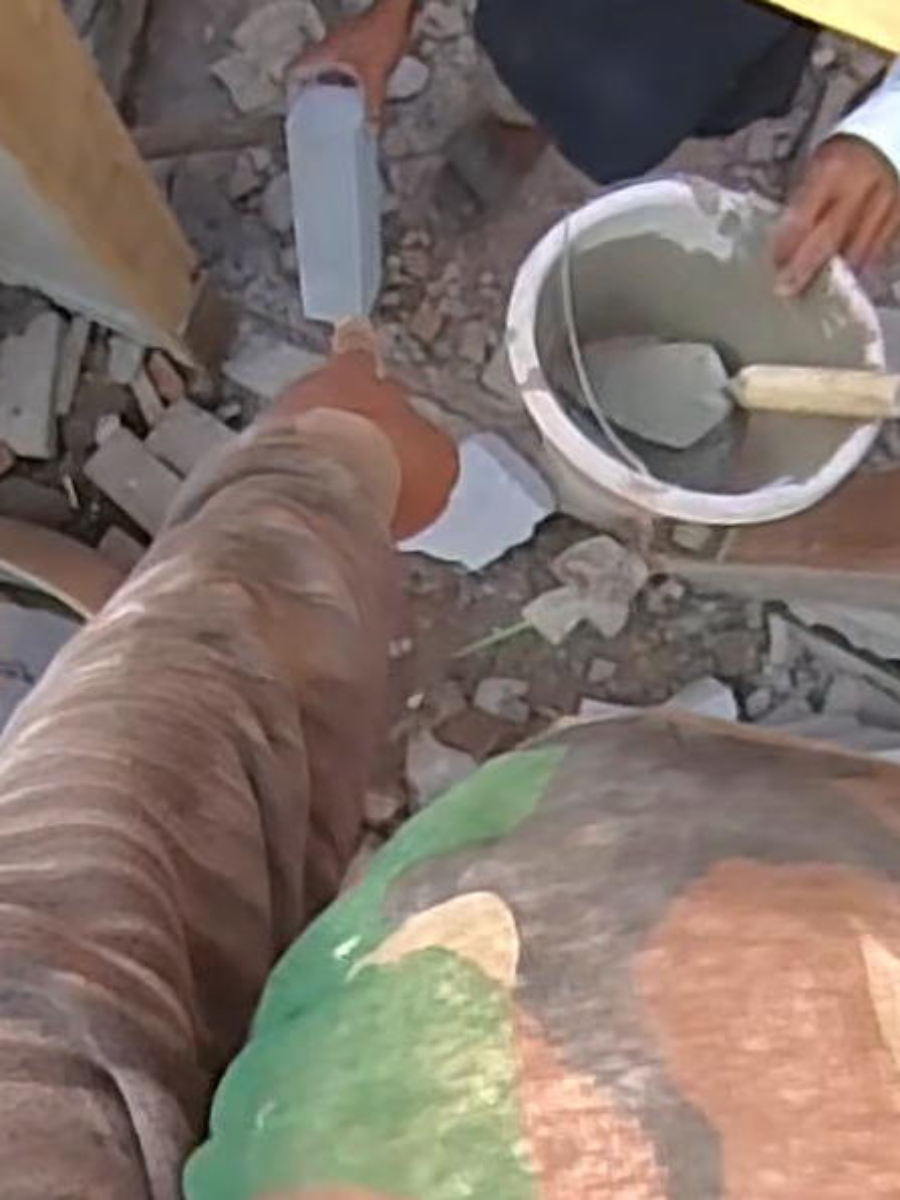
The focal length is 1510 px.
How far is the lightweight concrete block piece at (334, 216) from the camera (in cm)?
170.2
